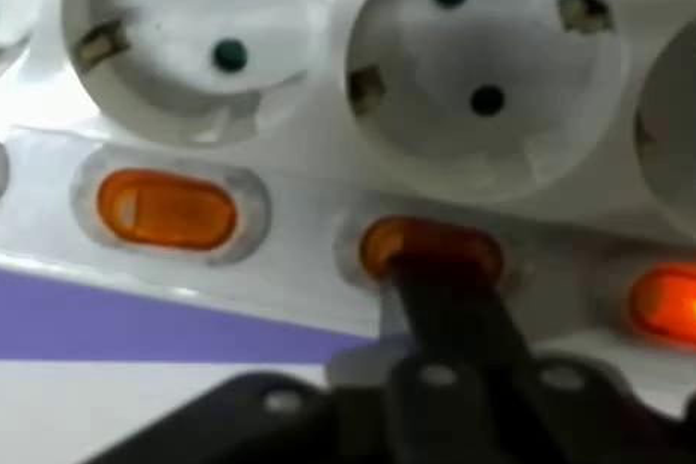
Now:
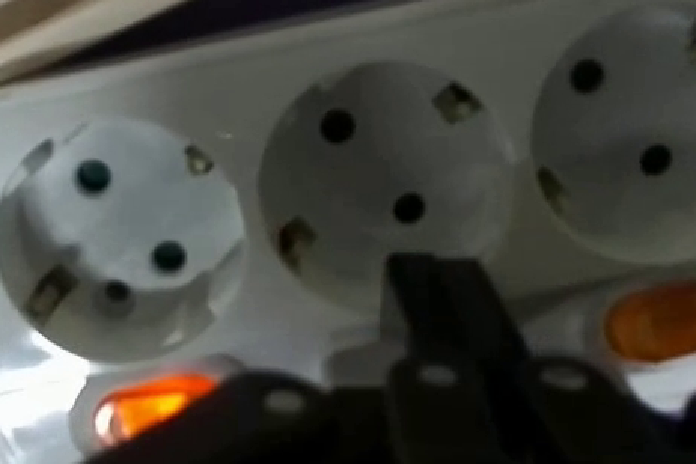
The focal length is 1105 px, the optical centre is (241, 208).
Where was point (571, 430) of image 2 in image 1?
on the gripper
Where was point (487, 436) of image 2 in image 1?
on the gripper
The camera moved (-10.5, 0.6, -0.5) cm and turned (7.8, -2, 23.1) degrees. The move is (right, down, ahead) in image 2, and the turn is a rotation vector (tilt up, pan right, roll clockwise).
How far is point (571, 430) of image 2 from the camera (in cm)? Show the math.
In image 1: it moves with the camera, so can't triangulate
Depth by eye ≈ 11.7 cm
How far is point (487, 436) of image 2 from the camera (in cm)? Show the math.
In image 1: it moves with the camera, so can't triangulate
Depth by eye ≈ 11.1 cm
